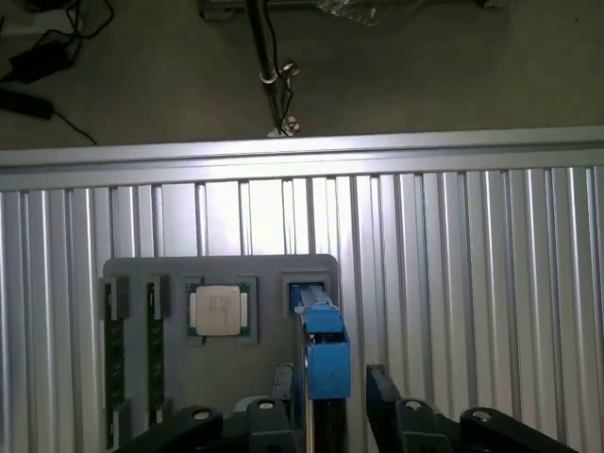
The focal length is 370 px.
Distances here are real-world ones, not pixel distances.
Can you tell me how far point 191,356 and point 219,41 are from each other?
1.138 meters

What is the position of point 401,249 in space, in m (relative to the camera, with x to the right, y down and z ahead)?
(0.090, 0.017, 0.334)

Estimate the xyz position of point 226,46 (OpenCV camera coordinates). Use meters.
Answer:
(-0.238, -0.591, 1.183)

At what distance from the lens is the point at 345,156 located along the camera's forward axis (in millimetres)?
335

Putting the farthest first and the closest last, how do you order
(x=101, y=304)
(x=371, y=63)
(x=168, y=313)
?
(x=371, y=63) → (x=168, y=313) → (x=101, y=304)

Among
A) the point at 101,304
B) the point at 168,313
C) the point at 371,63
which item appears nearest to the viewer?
the point at 101,304

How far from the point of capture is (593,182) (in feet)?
1.114

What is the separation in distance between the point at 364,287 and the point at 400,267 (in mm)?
37

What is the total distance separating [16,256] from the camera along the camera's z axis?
33.0 centimetres

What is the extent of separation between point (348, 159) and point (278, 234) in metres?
0.093

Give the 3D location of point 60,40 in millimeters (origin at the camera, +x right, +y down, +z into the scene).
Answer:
(-761, -604, 1162)

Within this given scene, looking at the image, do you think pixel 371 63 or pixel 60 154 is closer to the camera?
pixel 60 154

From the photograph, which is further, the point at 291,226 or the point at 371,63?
the point at 371,63

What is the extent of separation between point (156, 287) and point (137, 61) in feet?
3.721

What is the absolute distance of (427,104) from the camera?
115.3 cm

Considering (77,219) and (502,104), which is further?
(502,104)

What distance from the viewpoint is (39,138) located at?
116.4cm

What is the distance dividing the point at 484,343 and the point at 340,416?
0.215 meters

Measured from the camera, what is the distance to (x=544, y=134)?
335mm

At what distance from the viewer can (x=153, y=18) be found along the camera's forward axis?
1.186m

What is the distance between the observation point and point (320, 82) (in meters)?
1.147

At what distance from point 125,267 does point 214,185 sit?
0.341 ft

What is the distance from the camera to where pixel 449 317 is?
0.332 m
